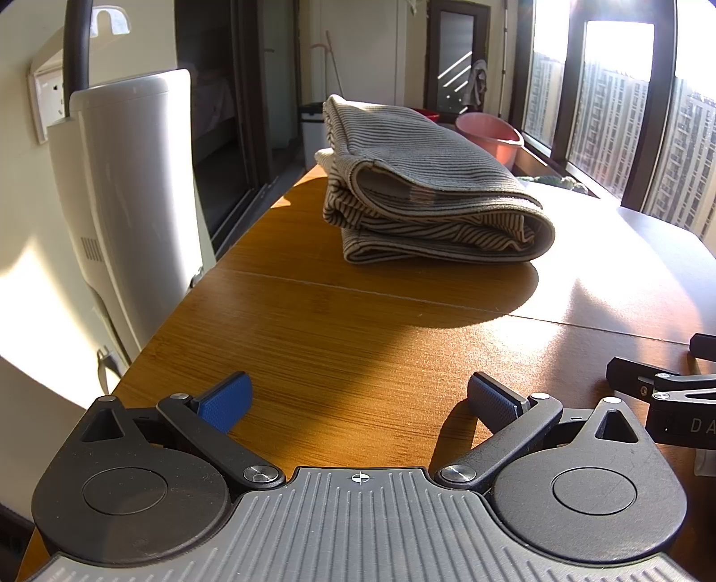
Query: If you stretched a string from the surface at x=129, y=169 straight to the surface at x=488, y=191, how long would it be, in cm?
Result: They're about 27.2cm apart.
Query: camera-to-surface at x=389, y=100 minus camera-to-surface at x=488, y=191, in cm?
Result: It's 183.9cm deeper.
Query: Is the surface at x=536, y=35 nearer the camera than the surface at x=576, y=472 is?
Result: Nope
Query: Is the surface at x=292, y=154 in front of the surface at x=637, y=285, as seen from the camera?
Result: Nope
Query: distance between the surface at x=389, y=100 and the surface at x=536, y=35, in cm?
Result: ~122.9cm
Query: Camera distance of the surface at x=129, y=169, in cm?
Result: It's about 20.0cm away.
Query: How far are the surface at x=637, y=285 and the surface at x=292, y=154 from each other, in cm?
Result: Around 211.1cm.
